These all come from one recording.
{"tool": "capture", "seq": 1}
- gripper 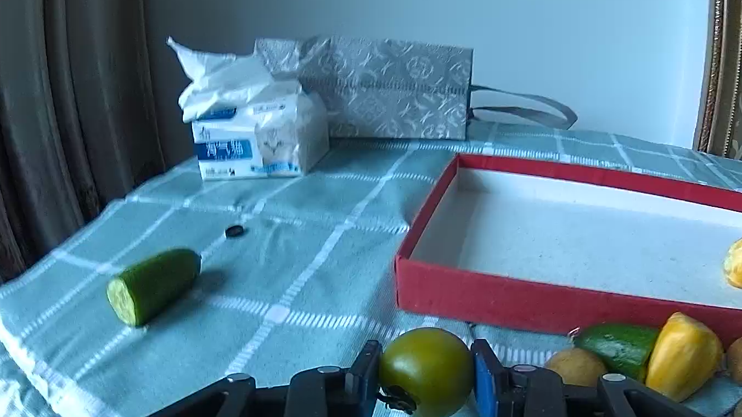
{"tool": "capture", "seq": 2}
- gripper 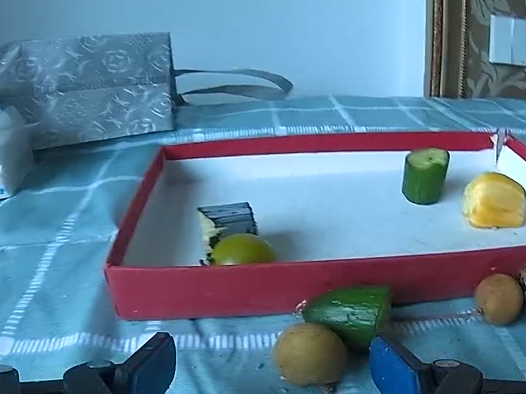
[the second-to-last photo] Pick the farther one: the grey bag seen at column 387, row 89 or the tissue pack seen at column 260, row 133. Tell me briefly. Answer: the grey bag
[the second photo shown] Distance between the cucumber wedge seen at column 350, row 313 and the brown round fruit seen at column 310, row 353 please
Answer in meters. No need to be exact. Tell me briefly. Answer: Roughly 0.03 metres.
